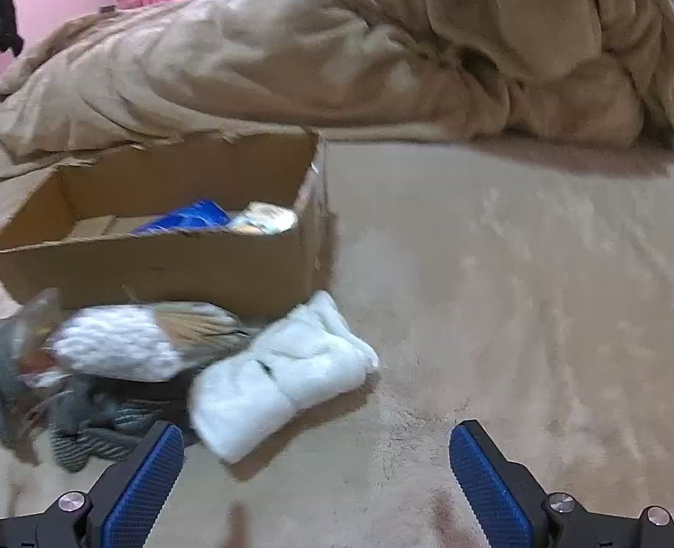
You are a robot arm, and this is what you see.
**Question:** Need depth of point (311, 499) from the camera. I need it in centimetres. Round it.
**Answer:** Somewhere near 15 centimetres.

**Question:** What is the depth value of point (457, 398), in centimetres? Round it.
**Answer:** Close to 18 centimetres.

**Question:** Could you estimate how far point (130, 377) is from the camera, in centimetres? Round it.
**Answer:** The depth is 14 centimetres.

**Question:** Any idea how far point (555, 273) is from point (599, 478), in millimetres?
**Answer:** I'd say 146 millimetres.

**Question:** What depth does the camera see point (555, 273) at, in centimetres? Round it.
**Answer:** Estimated at 24 centimetres.

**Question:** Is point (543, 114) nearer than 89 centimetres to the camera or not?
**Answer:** Yes.

